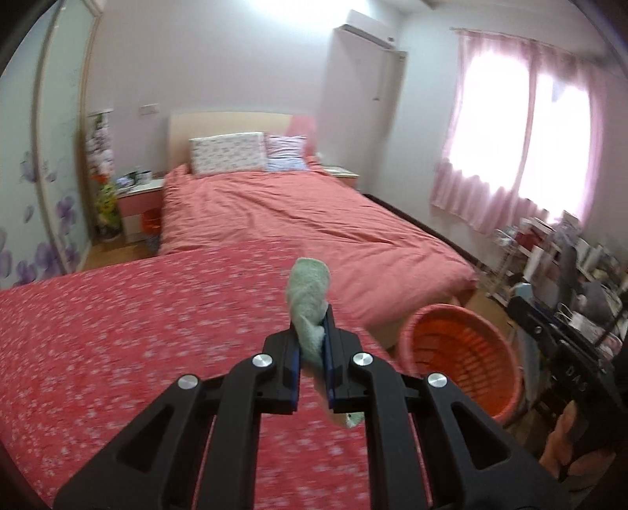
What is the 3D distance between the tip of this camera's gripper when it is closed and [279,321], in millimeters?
232

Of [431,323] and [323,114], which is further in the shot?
[323,114]

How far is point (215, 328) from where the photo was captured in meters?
0.317

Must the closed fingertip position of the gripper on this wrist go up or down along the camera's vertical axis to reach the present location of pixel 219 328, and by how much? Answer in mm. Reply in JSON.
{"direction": "down", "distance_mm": 68}

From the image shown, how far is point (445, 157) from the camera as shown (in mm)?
2107

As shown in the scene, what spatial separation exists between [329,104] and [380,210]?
59.07 inches

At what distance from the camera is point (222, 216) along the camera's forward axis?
1.168 m

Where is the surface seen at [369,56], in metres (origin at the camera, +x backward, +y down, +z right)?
(-2.062, -2.377, 0.680)

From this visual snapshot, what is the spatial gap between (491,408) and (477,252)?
224.1cm

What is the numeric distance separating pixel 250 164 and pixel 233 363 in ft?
6.203

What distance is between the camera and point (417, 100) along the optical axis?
2.242 metres

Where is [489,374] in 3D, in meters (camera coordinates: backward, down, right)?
(-0.363, 0.250, 0.374)

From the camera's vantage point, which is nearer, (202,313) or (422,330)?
(202,313)

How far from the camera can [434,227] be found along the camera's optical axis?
97.95 inches

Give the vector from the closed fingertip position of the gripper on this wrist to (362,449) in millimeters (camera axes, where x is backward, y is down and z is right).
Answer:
(-68, 176, 55)

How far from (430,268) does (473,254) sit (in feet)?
5.197

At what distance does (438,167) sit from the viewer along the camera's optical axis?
2.203 metres

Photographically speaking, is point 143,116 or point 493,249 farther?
point 493,249

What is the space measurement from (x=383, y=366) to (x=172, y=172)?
1.998 m

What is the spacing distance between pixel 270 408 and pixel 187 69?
7.615 feet

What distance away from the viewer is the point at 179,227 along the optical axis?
1.053 metres

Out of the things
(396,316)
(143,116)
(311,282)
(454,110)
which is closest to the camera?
(311,282)

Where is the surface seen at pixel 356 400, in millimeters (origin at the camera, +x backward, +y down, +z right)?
(-61, 42, 13)

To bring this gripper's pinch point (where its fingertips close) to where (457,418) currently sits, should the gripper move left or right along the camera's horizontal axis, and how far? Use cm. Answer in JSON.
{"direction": "right", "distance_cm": 4.2}

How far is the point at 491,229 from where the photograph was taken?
182.2cm

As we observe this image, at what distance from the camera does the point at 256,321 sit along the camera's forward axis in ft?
1.120

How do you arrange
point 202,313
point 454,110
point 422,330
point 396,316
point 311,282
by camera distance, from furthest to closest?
1. point 454,110
2. point 396,316
3. point 422,330
4. point 202,313
5. point 311,282
